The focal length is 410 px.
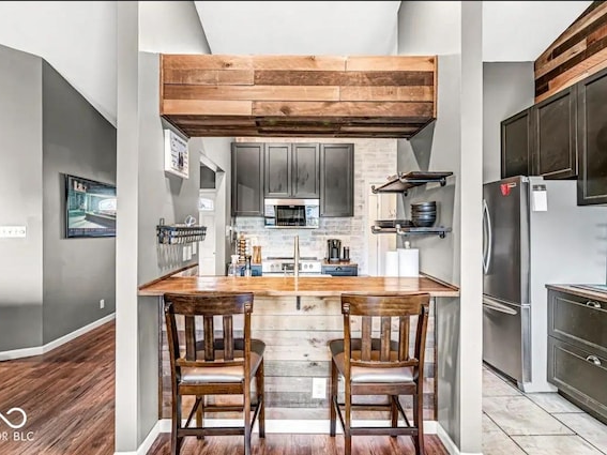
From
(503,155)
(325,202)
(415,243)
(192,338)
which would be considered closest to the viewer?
(192,338)

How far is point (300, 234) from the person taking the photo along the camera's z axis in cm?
591

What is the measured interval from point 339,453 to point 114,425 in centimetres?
148

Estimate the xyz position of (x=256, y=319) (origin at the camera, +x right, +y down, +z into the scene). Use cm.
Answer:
(-30, 58, 256)

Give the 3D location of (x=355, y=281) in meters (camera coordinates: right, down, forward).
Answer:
(0.34, 0.34, 2.61)

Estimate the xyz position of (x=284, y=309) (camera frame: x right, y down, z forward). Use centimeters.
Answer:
(-12, 52, 256)

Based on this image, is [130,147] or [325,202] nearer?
[130,147]

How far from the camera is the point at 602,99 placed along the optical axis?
2863 mm

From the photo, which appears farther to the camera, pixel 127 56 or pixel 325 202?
pixel 325 202

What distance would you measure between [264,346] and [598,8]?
3.00 metres

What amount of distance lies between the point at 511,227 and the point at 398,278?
1232 mm

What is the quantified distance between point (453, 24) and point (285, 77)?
97 centimetres

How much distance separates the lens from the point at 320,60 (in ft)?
7.84

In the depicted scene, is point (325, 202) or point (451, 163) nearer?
point (451, 163)

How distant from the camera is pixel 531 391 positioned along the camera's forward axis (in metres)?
3.21

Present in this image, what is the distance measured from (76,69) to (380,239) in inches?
162

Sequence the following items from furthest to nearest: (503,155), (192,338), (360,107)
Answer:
(503,155) → (360,107) → (192,338)

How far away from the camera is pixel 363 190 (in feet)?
18.8

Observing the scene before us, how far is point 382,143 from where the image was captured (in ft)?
18.9

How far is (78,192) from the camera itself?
474cm

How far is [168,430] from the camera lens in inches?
99.3

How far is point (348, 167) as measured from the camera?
18.5 feet

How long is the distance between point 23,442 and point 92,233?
3.06 m
